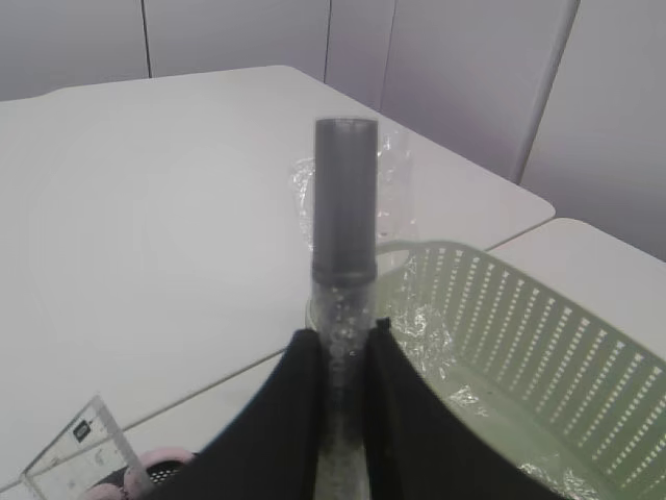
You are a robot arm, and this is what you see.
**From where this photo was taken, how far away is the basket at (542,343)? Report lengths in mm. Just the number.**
337

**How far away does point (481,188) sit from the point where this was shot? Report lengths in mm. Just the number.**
634

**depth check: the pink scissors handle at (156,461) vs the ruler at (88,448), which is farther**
pink scissors handle

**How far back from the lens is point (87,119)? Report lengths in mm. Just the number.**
689

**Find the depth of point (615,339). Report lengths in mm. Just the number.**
300

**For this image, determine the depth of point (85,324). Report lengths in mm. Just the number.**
386

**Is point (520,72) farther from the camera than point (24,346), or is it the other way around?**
point (520,72)

